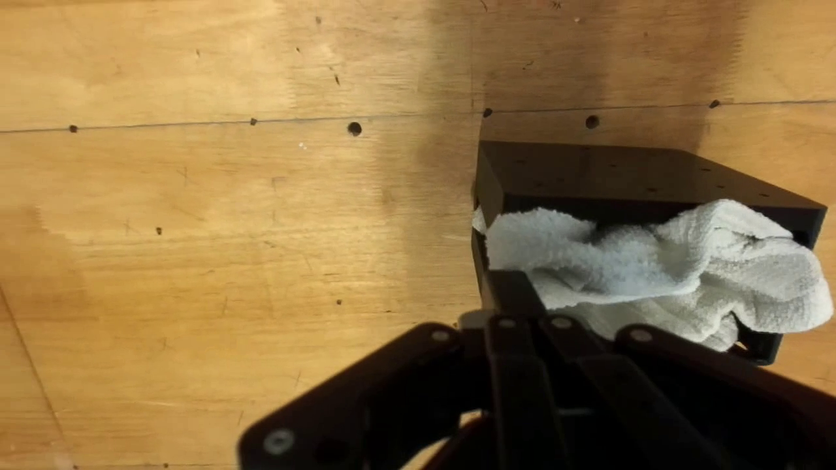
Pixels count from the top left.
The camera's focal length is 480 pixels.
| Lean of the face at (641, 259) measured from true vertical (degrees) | 30° |
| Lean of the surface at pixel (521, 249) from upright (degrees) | 44° |
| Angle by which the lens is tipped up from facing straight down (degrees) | 21° |
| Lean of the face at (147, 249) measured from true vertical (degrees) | 90° |
